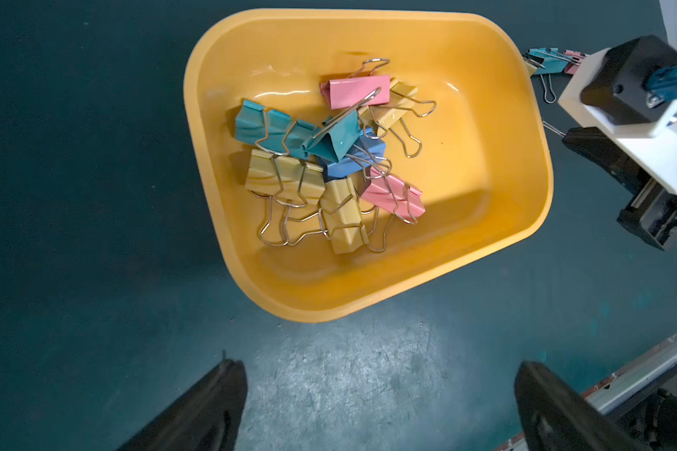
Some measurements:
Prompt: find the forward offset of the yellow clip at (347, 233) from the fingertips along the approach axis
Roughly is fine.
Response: 0.12 m

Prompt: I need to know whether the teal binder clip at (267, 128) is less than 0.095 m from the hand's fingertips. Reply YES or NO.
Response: NO

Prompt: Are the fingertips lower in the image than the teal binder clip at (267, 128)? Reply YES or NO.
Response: YES

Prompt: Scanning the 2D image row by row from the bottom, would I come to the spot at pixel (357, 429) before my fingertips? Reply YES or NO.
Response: YES

